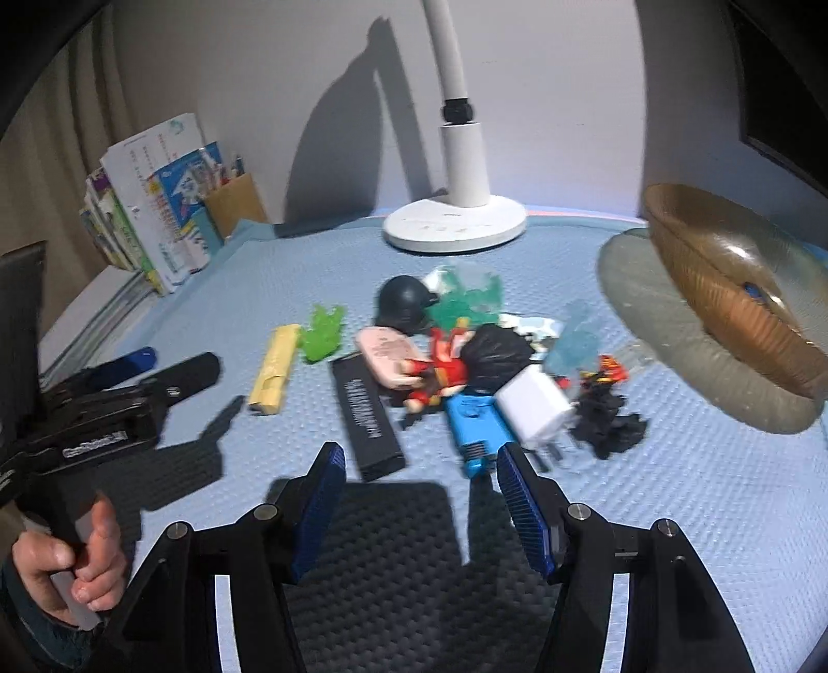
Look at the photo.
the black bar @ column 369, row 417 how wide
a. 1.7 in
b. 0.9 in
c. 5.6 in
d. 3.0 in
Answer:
b.
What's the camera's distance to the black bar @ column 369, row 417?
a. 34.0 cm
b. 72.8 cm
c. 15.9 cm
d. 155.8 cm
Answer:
c.
